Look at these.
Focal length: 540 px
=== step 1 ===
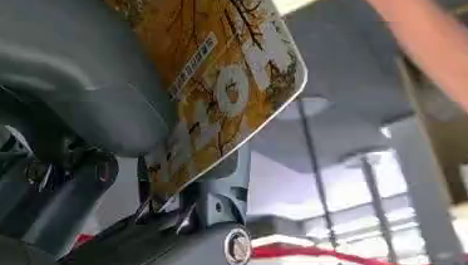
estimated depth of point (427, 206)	3.17 m
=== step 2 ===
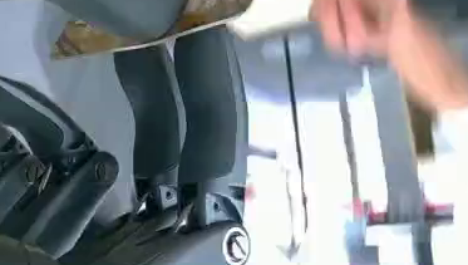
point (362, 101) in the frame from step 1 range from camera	3.00 m
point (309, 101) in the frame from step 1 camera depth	2.86 m
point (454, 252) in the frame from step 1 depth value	3.07 m
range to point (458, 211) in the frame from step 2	3.39 m
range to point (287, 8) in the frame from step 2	0.64 m
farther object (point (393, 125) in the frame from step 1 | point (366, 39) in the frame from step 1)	Point (393, 125) in the frame from step 1
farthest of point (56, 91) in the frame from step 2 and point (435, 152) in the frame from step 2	Point (435, 152) in the frame from step 2
